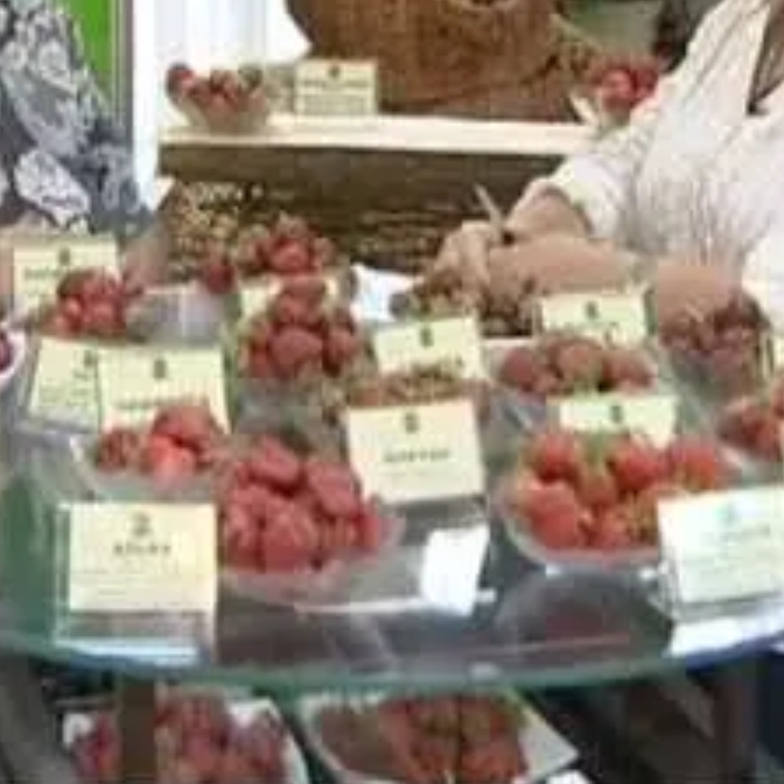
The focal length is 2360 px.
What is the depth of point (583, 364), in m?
1.587
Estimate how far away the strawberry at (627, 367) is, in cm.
157.8
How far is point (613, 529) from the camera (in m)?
1.373
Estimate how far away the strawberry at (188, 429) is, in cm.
146.3
